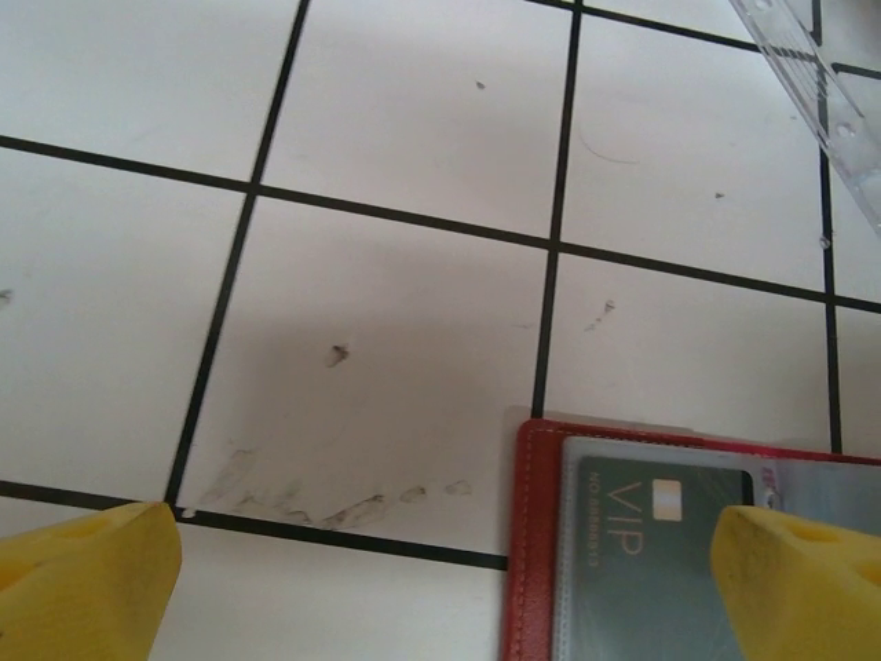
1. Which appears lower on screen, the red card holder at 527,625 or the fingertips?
The red card holder at 527,625
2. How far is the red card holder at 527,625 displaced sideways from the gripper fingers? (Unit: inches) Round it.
Right: 1 inch
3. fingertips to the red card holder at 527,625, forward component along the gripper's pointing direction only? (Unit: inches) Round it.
1 inch
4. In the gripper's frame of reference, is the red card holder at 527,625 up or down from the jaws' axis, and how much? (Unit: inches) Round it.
Down: 3 inches
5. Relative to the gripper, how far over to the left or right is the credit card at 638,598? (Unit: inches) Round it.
Right: 2 inches
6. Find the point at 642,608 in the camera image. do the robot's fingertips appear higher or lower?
Higher
